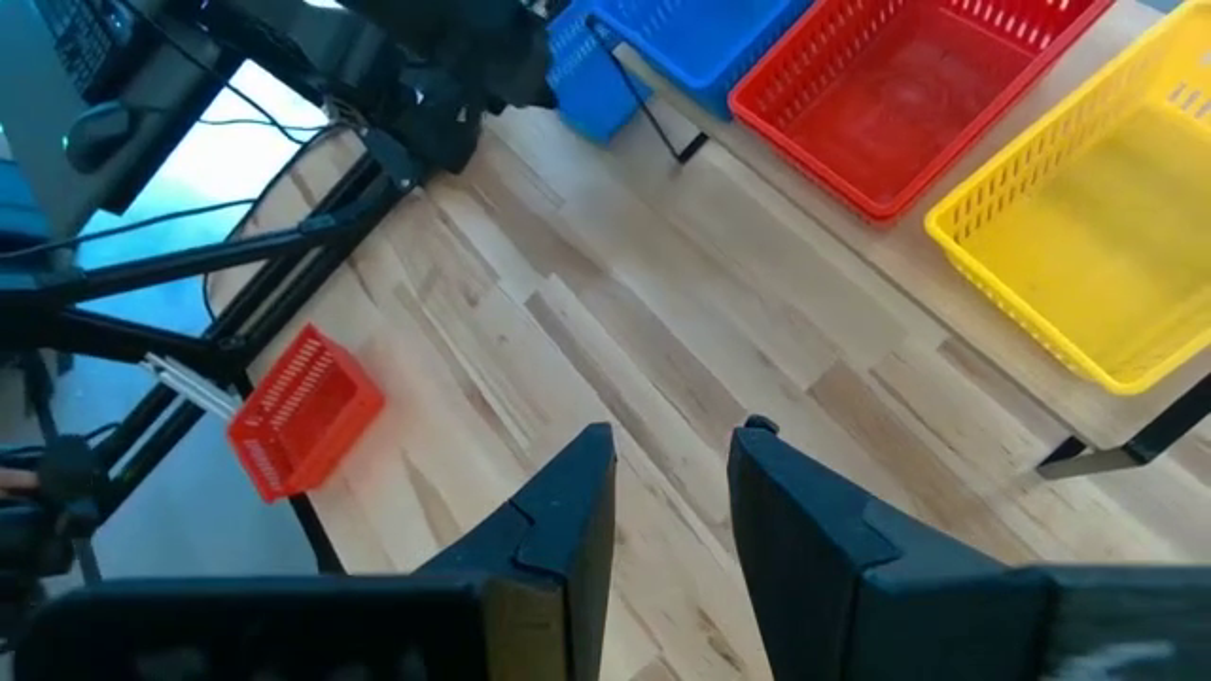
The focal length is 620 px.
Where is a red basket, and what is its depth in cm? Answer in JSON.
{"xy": [313, 405], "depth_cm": 66.7}
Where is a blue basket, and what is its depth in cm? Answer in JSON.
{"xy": [704, 38], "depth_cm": 42.7}
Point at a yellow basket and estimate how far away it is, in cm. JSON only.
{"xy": [1073, 227], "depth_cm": 31.1}
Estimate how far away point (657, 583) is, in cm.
49.2
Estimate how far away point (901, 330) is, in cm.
47.5
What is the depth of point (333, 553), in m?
0.620
